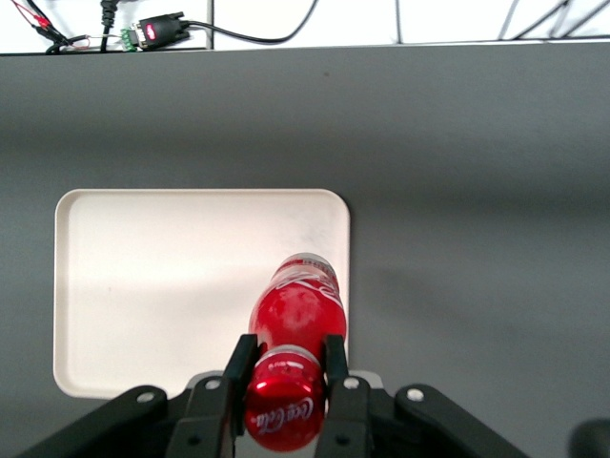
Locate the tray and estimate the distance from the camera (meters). x=143, y=277, 0.457 m
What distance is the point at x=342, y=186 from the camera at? It's roughly 0.438 m from the lens.
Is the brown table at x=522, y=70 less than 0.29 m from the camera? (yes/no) I'd need a view that shows the brown table, and this one doesn't.
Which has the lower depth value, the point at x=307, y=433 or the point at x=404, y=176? The point at x=307, y=433 is nearer the lens.
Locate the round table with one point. I don't see any round table in this image.
